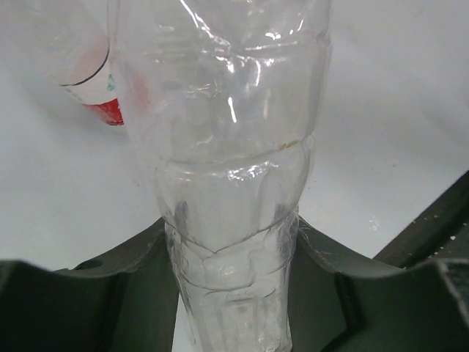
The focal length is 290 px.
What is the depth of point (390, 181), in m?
0.32
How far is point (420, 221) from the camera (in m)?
0.31
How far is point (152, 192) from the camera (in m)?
0.34
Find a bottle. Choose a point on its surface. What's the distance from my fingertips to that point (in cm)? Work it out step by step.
Where the fingertips would meet: pixel (233, 212), depth ≈ 14.9 cm
Bottle: pixel (56, 34), depth ≈ 20.1 cm
Forward = object depth − fingertip depth = 20.1 − 14.9 = 5.2 cm
Right of the fingertips ≈ -12.7 cm
Down from the fingertips ≈ -12.0 cm
Straight-line distance = √(forward² + right² + down²) = √(5.2² + (-12.7)² + (-12.0)²) = 18.2 cm
